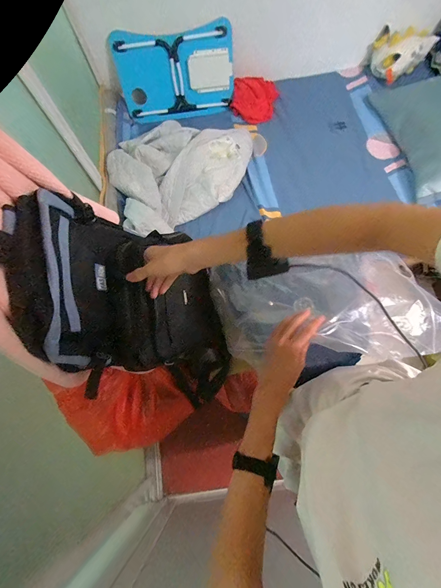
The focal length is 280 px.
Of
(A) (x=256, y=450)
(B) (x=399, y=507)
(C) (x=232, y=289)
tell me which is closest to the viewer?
(B) (x=399, y=507)

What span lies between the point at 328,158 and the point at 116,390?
173.8 cm

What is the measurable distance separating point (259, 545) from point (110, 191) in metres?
1.313

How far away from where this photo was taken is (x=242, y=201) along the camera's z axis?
1.346 m

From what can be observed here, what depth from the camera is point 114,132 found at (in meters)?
1.456

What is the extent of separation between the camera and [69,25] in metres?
1.251

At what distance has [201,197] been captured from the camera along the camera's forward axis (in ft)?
4.297

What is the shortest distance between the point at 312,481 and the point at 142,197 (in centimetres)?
124.7

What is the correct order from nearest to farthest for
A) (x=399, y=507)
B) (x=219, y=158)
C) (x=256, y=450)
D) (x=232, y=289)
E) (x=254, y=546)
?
1. (x=399, y=507)
2. (x=254, y=546)
3. (x=256, y=450)
4. (x=232, y=289)
5. (x=219, y=158)

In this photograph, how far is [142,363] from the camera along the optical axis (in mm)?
602

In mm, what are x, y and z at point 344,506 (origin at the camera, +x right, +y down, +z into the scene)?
(125, 214, 276)

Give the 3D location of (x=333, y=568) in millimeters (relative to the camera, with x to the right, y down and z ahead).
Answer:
(96, 234, 234)

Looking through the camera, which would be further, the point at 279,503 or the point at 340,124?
the point at 340,124

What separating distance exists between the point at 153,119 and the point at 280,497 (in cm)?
183.0

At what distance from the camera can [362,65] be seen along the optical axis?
159.0 cm

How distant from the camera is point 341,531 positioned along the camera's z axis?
25.9cm

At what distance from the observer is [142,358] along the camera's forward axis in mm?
608

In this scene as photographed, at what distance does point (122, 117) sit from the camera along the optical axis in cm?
154.1

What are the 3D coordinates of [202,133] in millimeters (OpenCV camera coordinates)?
(-82, -735, 1263)

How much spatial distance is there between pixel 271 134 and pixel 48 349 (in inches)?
67.62

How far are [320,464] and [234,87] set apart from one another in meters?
1.816

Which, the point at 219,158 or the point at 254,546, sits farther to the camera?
the point at 219,158

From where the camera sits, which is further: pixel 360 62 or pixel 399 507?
pixel 360 62
